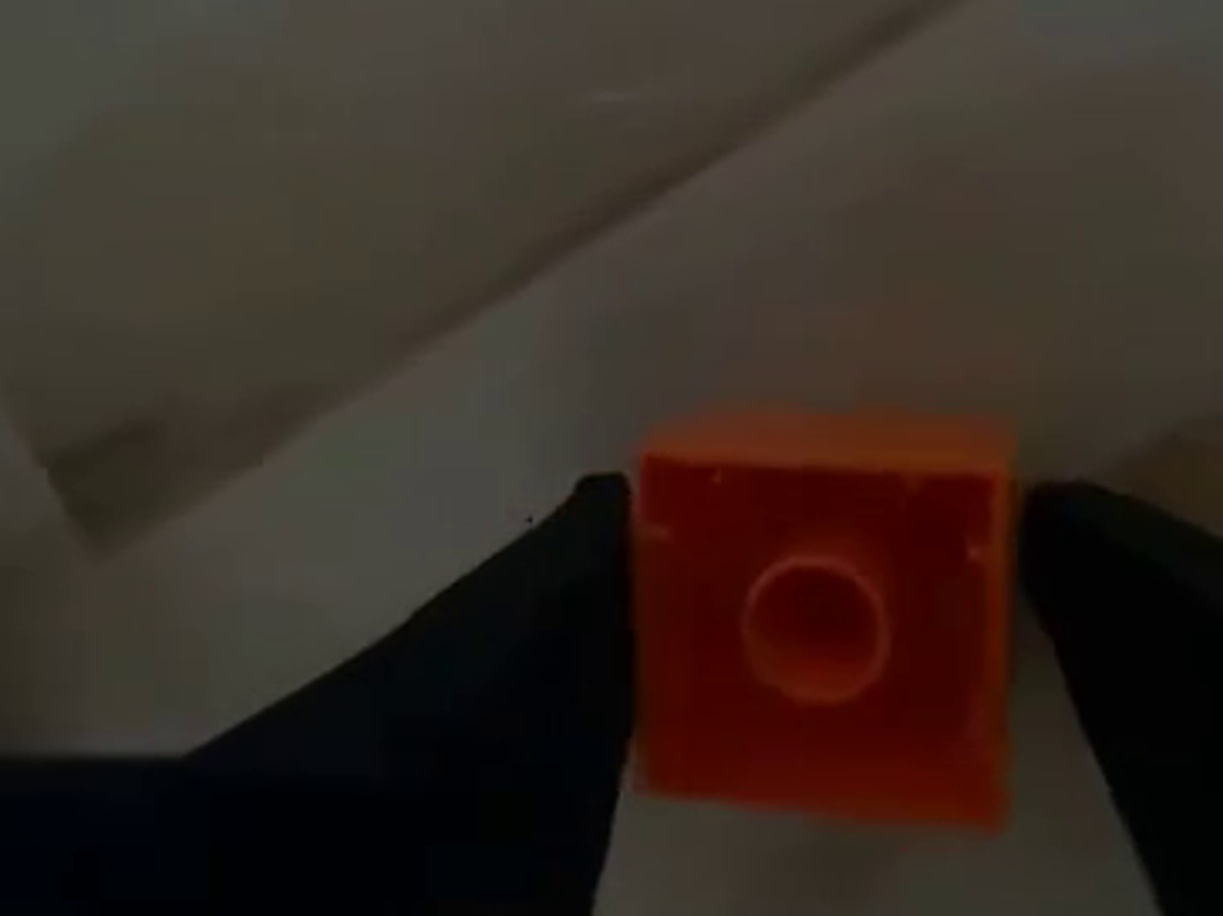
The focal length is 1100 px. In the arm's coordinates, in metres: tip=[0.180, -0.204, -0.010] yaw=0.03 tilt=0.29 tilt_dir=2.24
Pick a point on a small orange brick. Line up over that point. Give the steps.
Small orange brick: at (817, 611)
Spot straight below the gripper: (856, 520)
Gap right in the image ≈ 0.000 m
Gap up in the image ≈ -0.001 m
Image right, in the arm's axes = (cos(yaw), sin(yaw)) = (cos(0.03), sin(0.03)) = (1.000, 0.030)
Image up, in the arm's axes = (-sin(yaw), cos(yaw)) = (-0.030, 1.000)
Move = gap right · image right + gap up · image up = 0.000 · (1.000, 0.030) + (-0.001) · (-0.030, 1.000) = (0.000, -0.001) m
New position = tip + move = (0.180, -0.204) + (0.000, -0.001) = (0.180, -0.205) m
Length of the move = √(0.000² + (-0.001)²) = 0.001 m
Lined up to begin with (within 0.02 m)? 0.001 < 0.02, so yes
